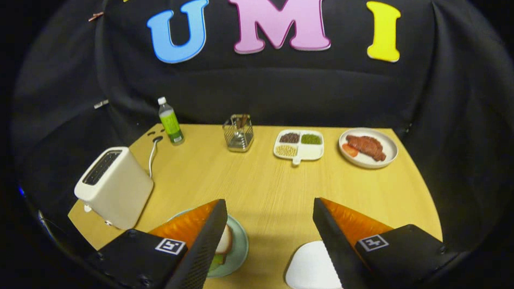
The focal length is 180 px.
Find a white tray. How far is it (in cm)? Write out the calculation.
Pixel: (311, 151)
Edges: (273, 146), (323, 148)
Size in the image = √((323 - 273)² + (148 - 146)²) = 50 px
Physical size ≈ 16.0 cm
Distance from the camera = focal length · physical size / size in the image = 180 · 16.0 / 50 = 57.6 cm
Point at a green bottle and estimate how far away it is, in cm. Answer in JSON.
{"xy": [166, 112], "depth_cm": 57.9}
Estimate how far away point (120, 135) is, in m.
0.83
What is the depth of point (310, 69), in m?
0.61
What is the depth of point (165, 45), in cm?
60.0
